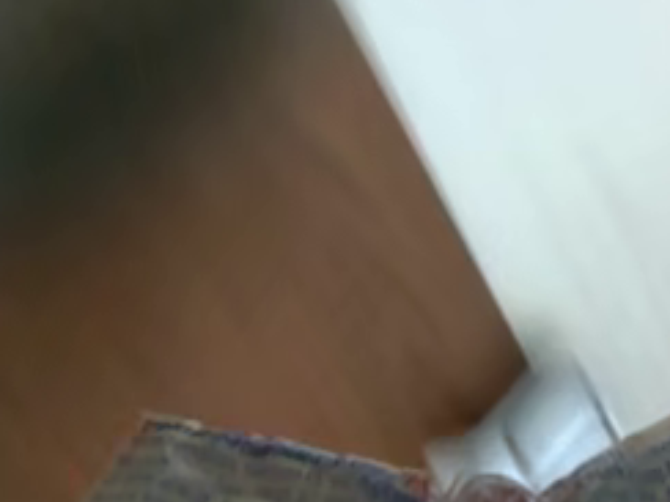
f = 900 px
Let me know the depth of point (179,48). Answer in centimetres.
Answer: 56.6 centimetres.
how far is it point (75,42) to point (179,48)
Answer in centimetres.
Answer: 6.7 centimetres.
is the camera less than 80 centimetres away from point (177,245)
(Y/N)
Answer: Y.
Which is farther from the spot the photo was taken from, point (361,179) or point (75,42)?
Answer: Point (361,179).
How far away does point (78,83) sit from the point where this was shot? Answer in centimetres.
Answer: 52.1 centimetres.
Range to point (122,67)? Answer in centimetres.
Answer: 54.0 centimetres.
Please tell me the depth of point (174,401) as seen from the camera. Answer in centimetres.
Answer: 54.0 centimetres.
